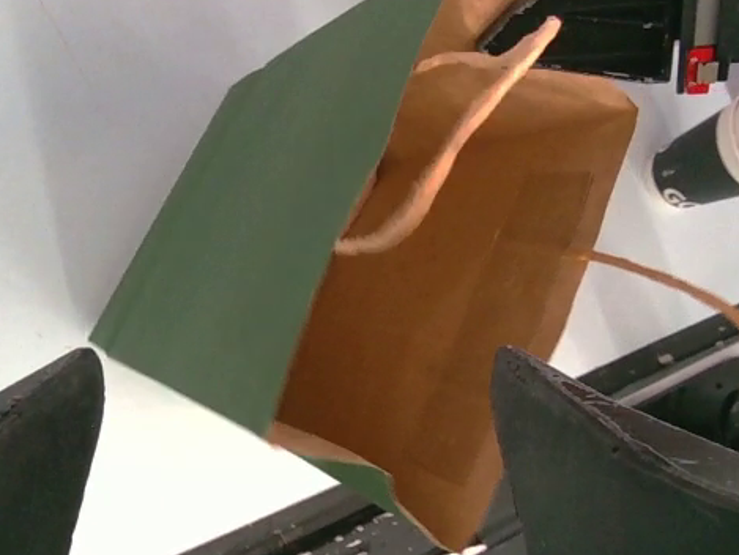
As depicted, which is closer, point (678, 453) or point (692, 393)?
point (678, 453)

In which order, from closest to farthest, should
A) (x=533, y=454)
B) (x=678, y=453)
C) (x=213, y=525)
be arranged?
(x=678, y=453), (x=533, y=454), (x=213, y=525)

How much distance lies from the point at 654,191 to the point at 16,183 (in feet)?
1.906

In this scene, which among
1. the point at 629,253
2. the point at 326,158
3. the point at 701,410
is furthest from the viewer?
the point at 629,253

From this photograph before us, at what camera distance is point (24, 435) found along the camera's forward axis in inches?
4.00

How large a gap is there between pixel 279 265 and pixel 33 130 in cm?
32.5

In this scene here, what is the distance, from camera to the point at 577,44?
287mm

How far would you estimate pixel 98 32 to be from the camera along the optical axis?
511 millimetres

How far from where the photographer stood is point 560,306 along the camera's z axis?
0.304 metres

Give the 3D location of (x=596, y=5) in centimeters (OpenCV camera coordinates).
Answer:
(8.7, -10.5, 27.0)

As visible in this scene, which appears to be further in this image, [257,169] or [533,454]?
[257,169]

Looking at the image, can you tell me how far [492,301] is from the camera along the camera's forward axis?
0.327 metres

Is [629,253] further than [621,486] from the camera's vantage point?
Yes

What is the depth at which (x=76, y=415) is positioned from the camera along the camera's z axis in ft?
0.409

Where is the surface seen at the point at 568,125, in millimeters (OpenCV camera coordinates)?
(93, -72, 332)

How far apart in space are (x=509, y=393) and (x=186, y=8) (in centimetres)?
50.6

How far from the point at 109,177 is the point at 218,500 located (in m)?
0.252

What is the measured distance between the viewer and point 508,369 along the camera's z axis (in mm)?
140

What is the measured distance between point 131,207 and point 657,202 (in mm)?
506

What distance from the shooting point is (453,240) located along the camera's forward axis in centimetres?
36.3

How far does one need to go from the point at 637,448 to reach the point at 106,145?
0.483 m

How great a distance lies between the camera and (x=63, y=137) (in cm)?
48.5

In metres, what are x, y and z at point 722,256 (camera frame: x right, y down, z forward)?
(0.355, -0.021, 0.720)
